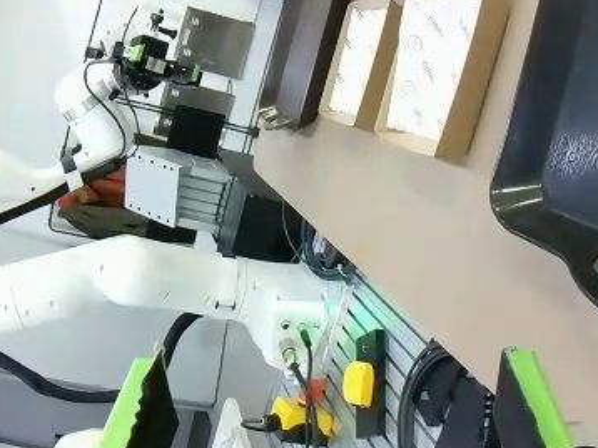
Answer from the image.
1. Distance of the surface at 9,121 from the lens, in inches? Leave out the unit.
149.5
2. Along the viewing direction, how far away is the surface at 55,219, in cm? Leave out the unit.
412.1
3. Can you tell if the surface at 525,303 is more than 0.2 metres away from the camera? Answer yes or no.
Yes.
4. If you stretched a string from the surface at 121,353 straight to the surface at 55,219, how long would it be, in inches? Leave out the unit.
43.2
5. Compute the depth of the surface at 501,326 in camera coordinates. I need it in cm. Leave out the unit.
39.4
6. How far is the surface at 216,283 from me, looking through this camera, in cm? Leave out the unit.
98.1
